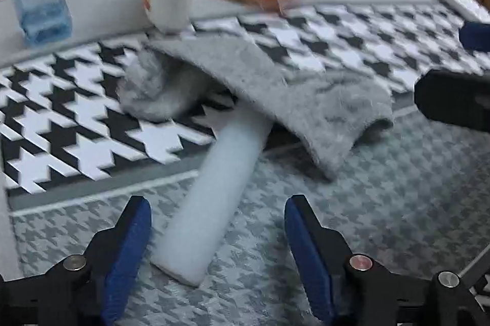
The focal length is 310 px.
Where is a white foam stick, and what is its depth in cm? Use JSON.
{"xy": [187, 247], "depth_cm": 11.4}
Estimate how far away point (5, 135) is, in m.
0.160
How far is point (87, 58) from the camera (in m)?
0.207
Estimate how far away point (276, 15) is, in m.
0.246
